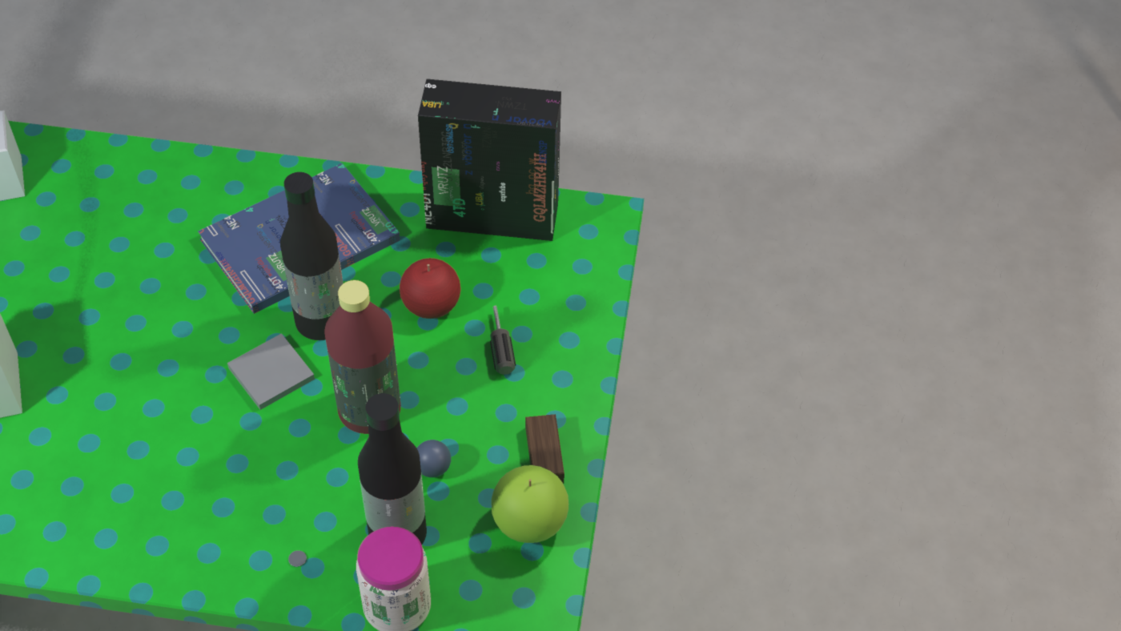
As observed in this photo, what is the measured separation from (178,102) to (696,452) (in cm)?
122.1

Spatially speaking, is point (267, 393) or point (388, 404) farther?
point (267, 393)

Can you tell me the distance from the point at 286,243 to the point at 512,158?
10.81 inches

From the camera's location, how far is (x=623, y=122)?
2.970 metres

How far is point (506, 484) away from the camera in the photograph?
61.89 inches

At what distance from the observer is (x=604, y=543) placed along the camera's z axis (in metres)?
2.421

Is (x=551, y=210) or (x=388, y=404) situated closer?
(x=388, y=404)

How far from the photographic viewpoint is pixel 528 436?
1.662 m

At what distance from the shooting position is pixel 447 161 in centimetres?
176.1

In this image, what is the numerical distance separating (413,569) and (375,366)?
0.230m

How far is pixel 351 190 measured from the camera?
1.875m

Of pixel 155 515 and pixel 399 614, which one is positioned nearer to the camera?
pixel 399 614

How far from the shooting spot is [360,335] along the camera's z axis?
1.561 m

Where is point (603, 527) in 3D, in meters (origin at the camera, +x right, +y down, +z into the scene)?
(0.067, 0.331, 2.438)

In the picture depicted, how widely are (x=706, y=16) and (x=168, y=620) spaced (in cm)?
160.4

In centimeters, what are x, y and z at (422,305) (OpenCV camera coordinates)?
(-15.4, -1.1, 173.8)

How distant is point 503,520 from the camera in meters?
1.567
